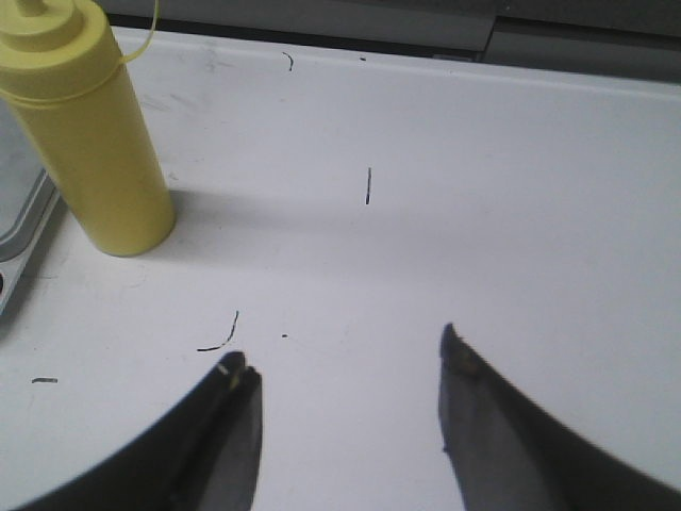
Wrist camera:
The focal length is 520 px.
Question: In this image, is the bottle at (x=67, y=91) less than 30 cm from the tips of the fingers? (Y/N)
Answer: Y

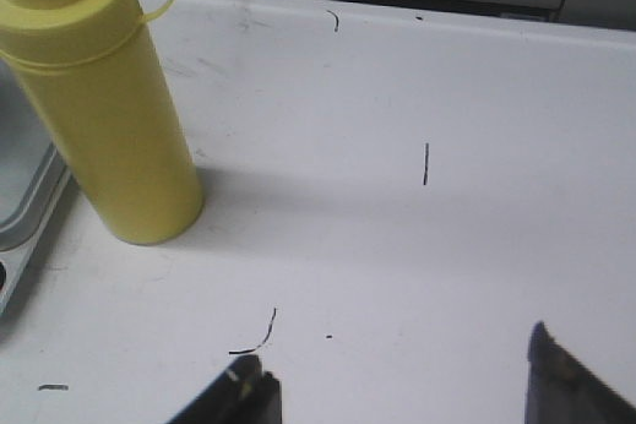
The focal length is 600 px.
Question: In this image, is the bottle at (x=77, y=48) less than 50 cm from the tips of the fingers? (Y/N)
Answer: Y

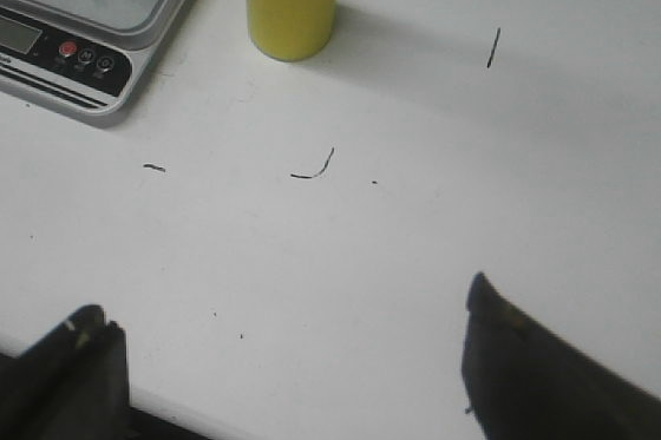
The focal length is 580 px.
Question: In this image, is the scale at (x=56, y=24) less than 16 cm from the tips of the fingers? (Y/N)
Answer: N

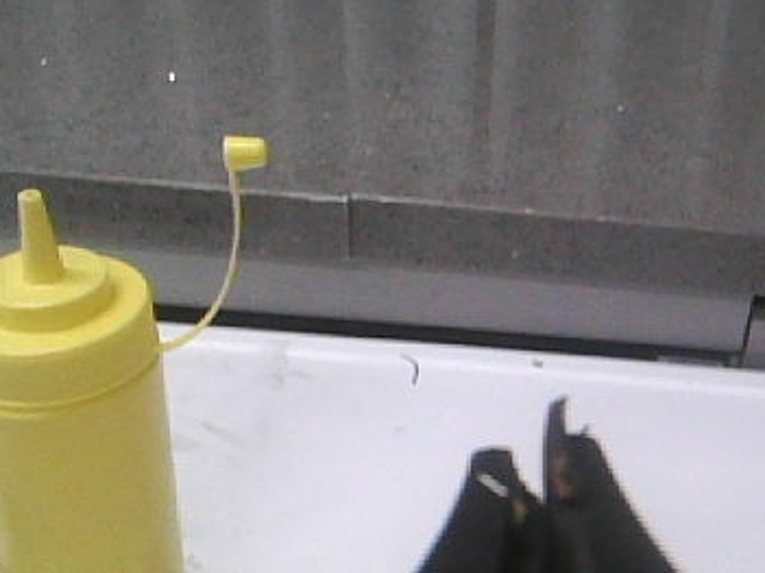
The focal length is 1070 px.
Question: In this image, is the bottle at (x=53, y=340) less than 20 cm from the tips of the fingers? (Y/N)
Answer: N

